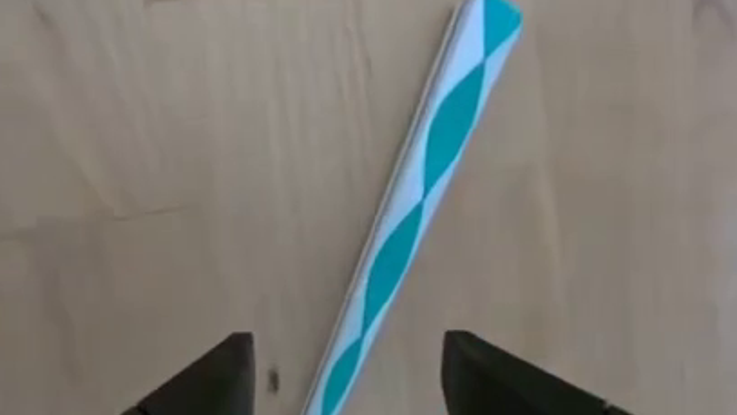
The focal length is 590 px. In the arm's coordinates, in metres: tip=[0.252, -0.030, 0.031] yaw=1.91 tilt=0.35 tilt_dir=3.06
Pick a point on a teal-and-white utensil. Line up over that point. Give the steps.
Teal-and-white utensil: pixel (406, 236)
Where the gripper would land: (310, 323)
Gap right in the picture ≈ 0.023 m
Gap up in the picture ≈ 0.022 m
Picture right, in the arm's axes = (cos(yaw), sin(yaw)) = (cos(1.91), sin(1.91)) = (-0.333, 0.943)
Picture up, in the arm's axes = (-sin(yaw), cos(yaw)) = (-0.943, -0.333)
Move = gap right × picture right + gap up × picture up = 0.023 × (-0.333, 0.943) + 0.022 × (-0.943, -0.333) = (-0.028, 0.014) m
New position = tip + move = (0.252, -0.030) + (-0.028, 0.014) = (0.224, -0.016) m
Distance to move = √((-0.028)² + 0.014²) = 0.031 m
Lined up to begin with (within 0.02 m)? 0.031 ≥ 0.02, so no
